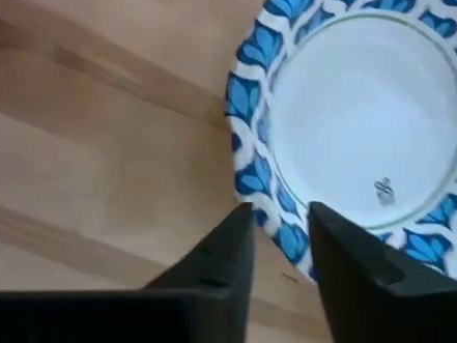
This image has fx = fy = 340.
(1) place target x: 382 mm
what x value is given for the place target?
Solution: 382 mm
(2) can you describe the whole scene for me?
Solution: a white plate with a blue leafy pattern around its rim sits on a light wooden surface, partly cut off at the right. there's a small grey object or mark near the bottom of its white center. dark gripper fingers reach in from the bottom of the view, and the picture is a bit blurry.
(3) Would you say the blue-rimmed white bowl at (393, 124) is left or right of the gripper?
Solution: right
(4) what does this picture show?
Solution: it shows a blue and white plate on a wooden surface, with a black gripper at the bottom of the frame.
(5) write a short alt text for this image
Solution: a dark gripper beside a blue and white patterned plate on a wooden surface.
